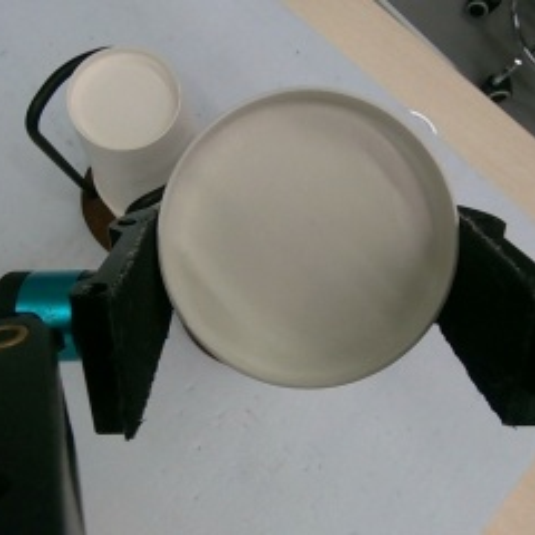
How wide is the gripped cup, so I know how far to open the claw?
Close to 5.8 cm.
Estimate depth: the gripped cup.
The depth is 9.8 cm.
